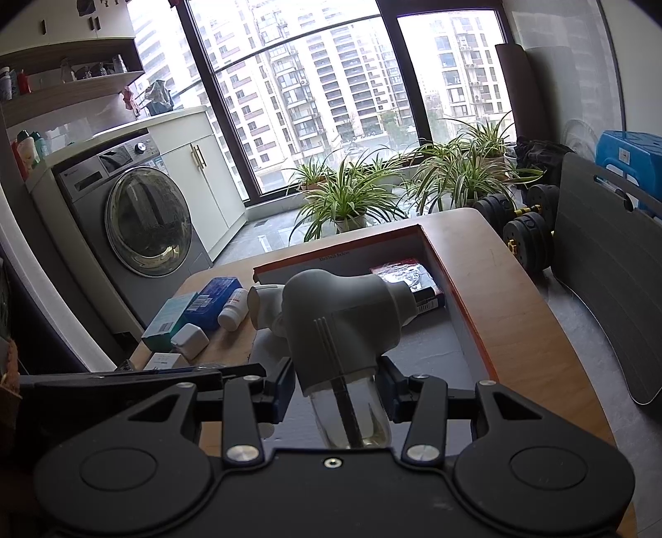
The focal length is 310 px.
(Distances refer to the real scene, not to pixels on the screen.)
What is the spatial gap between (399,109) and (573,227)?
1348 mm

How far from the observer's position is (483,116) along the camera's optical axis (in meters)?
1.494

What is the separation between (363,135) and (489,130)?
2.509 feet

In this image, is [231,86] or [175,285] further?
[231,86]

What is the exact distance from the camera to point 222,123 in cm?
172.9

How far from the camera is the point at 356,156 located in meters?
1.800

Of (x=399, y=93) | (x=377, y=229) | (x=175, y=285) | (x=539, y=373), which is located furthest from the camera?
(x=399, y=93)

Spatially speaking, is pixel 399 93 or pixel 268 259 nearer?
pixel 268 259

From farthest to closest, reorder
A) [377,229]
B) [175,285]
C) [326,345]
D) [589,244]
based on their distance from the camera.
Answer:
[175,285], [589,244], [377,229], [326,345]

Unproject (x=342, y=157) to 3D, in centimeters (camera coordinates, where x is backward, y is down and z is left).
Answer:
(-182.1, -83.6, -6.2)

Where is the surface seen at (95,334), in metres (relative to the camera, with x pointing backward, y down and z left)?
(-1.006, 0.182, 0.994)

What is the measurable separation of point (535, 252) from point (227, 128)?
1889mm

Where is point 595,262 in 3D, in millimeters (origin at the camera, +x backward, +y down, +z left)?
(-552, -70, -645)

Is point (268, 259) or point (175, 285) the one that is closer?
point (268, 259)

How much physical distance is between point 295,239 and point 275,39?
50.61 inches

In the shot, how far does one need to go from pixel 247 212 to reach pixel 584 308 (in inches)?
77.60

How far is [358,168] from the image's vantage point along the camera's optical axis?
4.276ft

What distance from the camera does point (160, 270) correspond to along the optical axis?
113.2 cm

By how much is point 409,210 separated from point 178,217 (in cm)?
103.9

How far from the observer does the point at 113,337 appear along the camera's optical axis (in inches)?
43.30

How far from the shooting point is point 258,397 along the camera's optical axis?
96 millimetres

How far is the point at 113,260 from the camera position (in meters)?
0.945

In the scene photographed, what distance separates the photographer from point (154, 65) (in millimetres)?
1444
